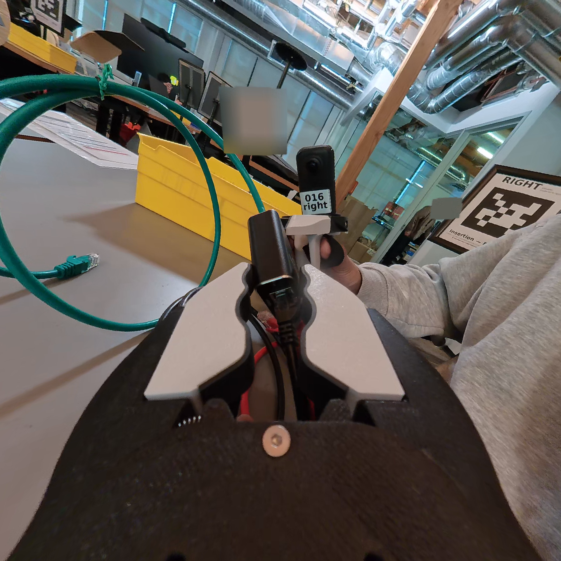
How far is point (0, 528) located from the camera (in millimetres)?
89

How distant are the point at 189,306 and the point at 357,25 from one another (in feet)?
16.948

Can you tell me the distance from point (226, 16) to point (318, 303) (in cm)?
699.1

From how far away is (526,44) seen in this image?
70.99 inches

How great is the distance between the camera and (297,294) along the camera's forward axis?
126 mm

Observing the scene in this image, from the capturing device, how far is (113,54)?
197.1cm

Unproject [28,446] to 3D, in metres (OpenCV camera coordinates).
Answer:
(-0.117, 0.077, 0.110)

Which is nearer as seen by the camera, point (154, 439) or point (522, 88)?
point (154, 439)

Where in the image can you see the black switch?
(267, 246)

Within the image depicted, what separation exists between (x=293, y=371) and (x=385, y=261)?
14.796 feet

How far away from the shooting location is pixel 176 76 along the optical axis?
15.065 feet

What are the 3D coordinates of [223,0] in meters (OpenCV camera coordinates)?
(-0.996, -4.856, 4.085)

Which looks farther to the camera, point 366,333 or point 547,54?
point 547,54

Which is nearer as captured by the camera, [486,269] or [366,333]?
[366,333]

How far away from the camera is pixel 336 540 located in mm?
38

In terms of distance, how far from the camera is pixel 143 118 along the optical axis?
2.680 m

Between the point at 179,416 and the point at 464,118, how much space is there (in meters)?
4.835

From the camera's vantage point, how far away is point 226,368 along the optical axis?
0.226 feet
